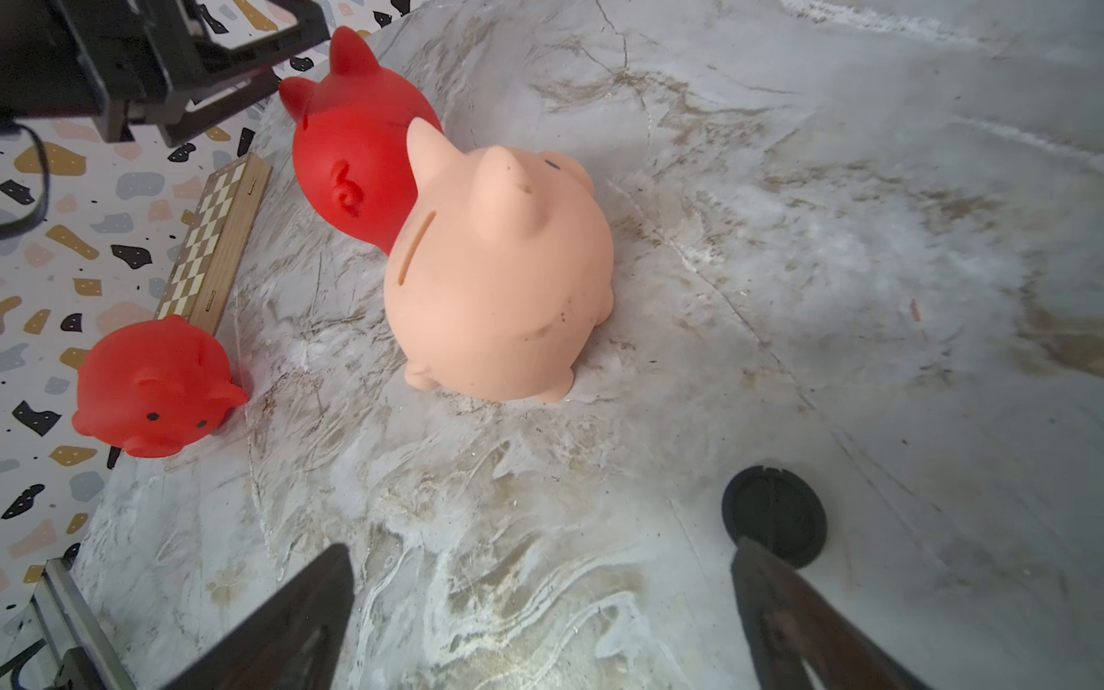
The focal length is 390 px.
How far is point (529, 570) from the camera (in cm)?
19.9
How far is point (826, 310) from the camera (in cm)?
16.9
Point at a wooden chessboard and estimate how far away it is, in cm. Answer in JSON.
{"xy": [201, 279], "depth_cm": 47.0}
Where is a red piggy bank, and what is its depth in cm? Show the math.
Position in the image: (354, 111)
Edge pixels: (307, 199), (412, 84)
Size in the image = √((412 − 307)² + (199 − 84)²) = 156 px
True size ≈ 10.2 cm
Depth = focal length × true size / size in the image = 390 × 10.2 / 156 = 25.5 cm
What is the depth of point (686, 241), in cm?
21.0
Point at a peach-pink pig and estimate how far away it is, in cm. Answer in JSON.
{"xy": [500, 264], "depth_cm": 14.7}
